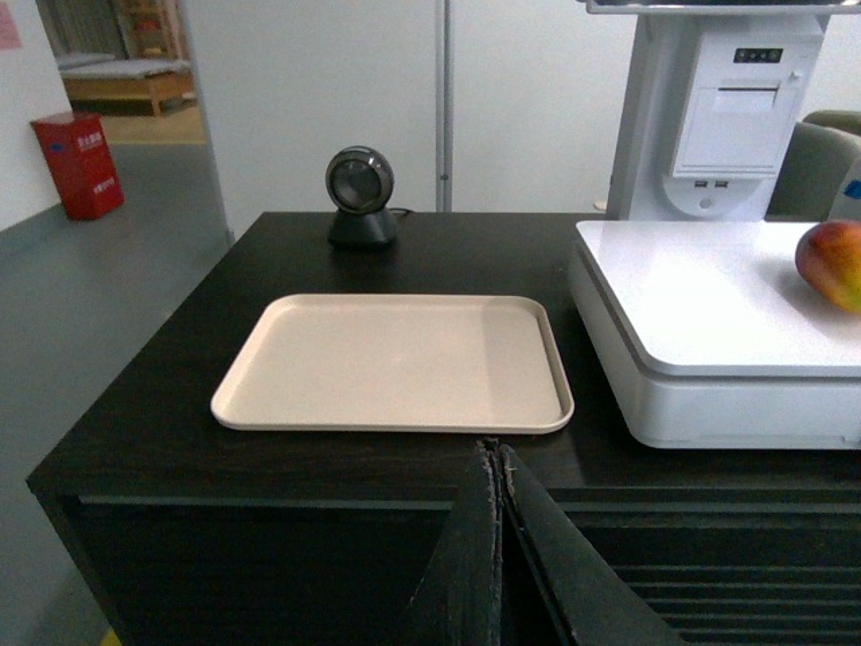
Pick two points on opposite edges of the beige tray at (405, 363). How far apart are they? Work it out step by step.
Physical size ≈ 30.3 cm
Edge pixels: (235, 360), (562, 366)
Size in the image = √((562 - 235)² + (366 - 360)²) = 327 px
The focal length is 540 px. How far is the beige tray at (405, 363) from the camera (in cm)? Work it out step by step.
Distance = focal length × physical size / size in the image = 540 × 30.3 / 327 = 50.0 cm
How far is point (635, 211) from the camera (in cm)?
67.7
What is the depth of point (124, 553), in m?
0.43
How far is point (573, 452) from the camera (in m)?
0.41
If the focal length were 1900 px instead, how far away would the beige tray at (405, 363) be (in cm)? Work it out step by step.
Distance = focal length × physical size / size in the image = 1900 × 30.3 / 327 = 176.1 cm
